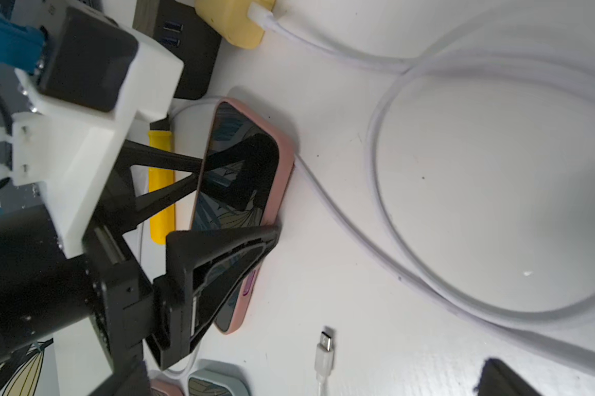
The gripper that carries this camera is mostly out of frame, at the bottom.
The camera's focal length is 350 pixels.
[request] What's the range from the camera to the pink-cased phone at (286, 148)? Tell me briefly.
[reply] 20 centimeters.
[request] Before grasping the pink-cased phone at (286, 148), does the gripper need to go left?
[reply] yes
